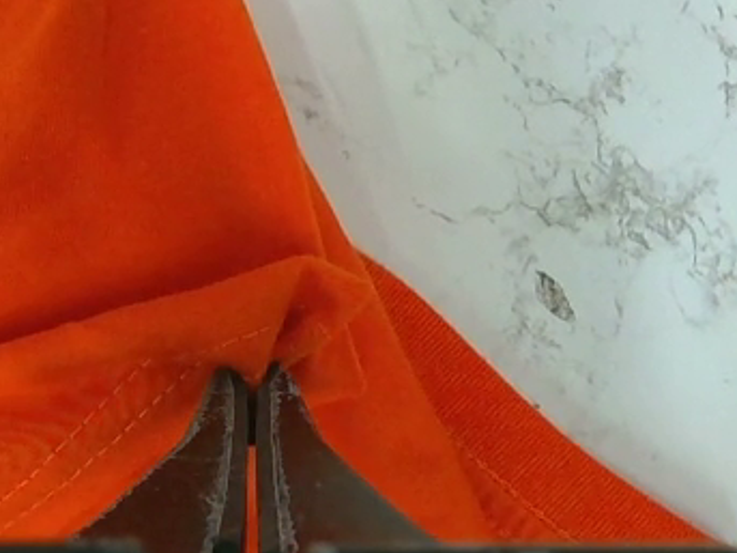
I'm trying to tell which is farther from the camera, point <525, 328> or point <164, 313>.
Answer: point <525, 328>
If you measured straight from point <723, 57> to point <164, 313> with a ruler, what would you get? (Unit: cm) Digits only.
Answer: 14
What's the depth of point <615, 117> in this frame? (Unit: cm) Digits only.
Answer: 20
Camera distance of point <61, 353>? (Unit: cm) Digits only.
Answer: 15
Say whether point <439, 153> is located less than 15 centimetres from the camera that shot this. Yes or no?
Answer: No
For the log: distance between point <439, 153> and point <615, 117>? (Unit: cm) Digits only.
Answer: 4
Can you estimate how far point <525, 328> is from point <61, 353>? (Unit: cm) Digits only.
Answer: 10
What's the distance from my viewpoint to point <508, 396>? (Unit: cm) Digits only.
Answer: 18
